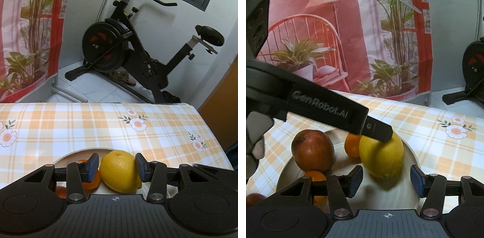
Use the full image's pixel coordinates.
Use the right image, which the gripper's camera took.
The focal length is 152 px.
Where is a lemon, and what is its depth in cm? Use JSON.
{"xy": [381, 156], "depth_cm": 15.3}
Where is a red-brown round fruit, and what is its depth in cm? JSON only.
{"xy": [312, 151], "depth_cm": 17.2}
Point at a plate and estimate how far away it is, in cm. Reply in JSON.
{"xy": [414, 159], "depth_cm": 17.7}
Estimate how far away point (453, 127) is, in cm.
25.0
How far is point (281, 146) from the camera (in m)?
0.267
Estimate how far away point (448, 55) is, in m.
1.098
